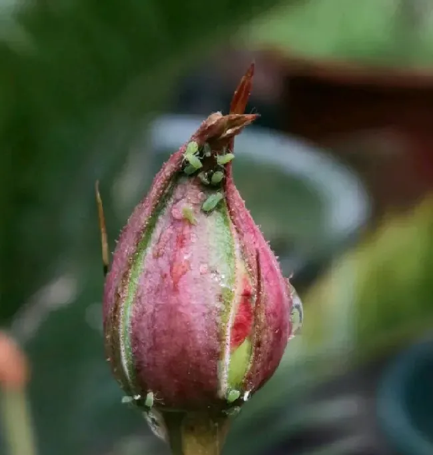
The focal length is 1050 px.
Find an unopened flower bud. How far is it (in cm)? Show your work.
Pixel: (197, 284)
Endpoints: (186, 409), (250, 71)
Size in pixels = sqrt((250 - 186)^2 + (409 - 71)^2) = 344 px
Real size: about 3.4 cm
Distance from the camera = focal length * real size / size in pixels = 1050 * 3.4 / 344 = 10.4 cm
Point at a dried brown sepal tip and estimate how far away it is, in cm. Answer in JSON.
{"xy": [102, 229], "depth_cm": 11.0}
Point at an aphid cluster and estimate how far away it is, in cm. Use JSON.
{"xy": [206, 170], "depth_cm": 10.3}
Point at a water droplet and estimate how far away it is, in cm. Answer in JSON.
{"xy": [296, 313], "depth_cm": 11.5}
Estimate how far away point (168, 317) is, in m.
0.102
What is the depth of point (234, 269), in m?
0.103
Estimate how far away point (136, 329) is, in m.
0.104
